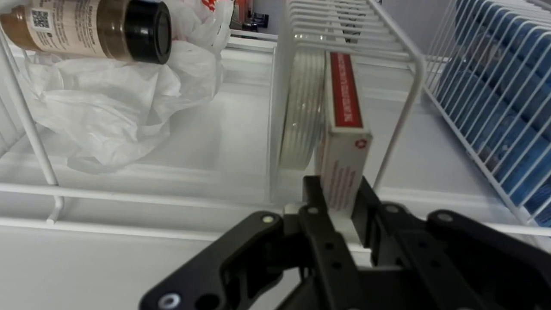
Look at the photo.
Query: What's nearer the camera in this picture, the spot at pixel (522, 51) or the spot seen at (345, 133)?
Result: The spot seen at (345, 133)
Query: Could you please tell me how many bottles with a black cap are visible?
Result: There is one bottle with a black cap.
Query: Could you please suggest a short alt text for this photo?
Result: Black gripper at a small box among white wire racks
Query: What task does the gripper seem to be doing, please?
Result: Gripping or placing a small box
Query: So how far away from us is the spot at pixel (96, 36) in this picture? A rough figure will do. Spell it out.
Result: Two hundred fourteen millimetres
